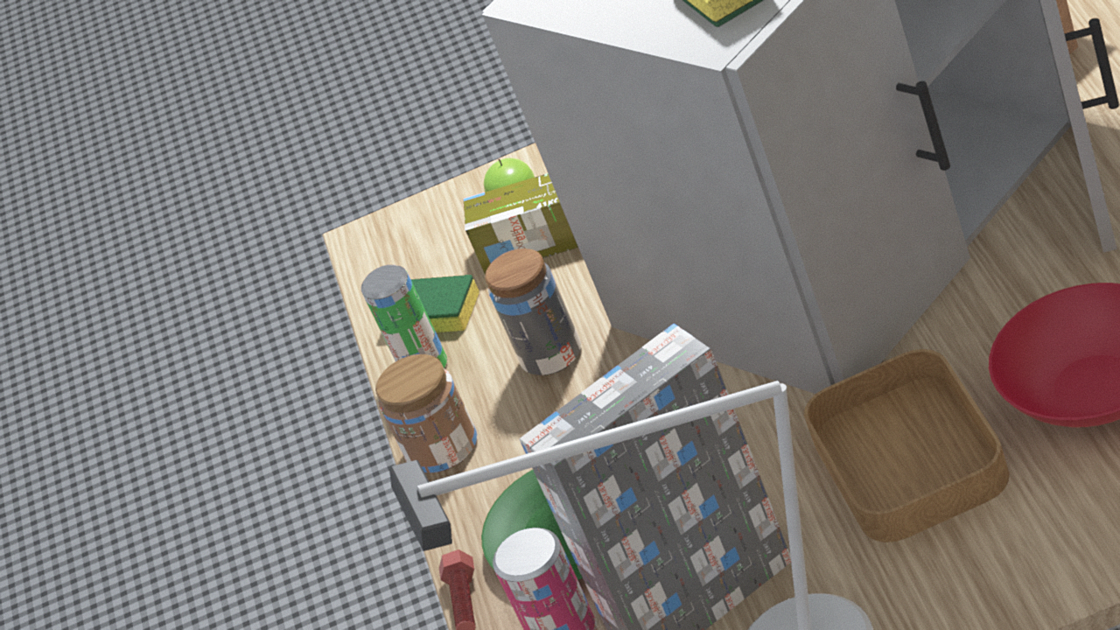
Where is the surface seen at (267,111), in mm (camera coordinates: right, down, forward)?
(-517, -359, 4748)

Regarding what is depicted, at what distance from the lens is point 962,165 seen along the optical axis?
2.89 metres

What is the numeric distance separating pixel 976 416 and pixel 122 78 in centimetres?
275.2

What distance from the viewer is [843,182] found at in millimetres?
2587

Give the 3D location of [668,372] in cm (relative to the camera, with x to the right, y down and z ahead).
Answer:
(9.6, 5.0, 236.8)

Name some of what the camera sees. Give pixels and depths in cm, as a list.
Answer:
- box (661, 494): 241.3 cm

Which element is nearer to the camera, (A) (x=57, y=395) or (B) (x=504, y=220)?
(B) (x=504, y=220)

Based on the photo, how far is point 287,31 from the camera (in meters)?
4.93

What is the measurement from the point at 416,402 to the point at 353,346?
1.45 meters

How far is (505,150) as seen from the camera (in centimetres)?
443.0

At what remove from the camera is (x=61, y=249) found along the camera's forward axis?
4631mm

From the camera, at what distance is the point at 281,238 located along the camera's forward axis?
4449mm

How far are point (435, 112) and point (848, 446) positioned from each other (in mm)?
2061

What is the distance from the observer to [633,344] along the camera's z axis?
2.86 metres

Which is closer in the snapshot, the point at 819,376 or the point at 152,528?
the point at 819,376

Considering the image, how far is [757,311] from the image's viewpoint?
267.4cm

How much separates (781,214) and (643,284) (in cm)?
28.2

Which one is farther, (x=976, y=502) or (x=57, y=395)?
(x=57, y=395)
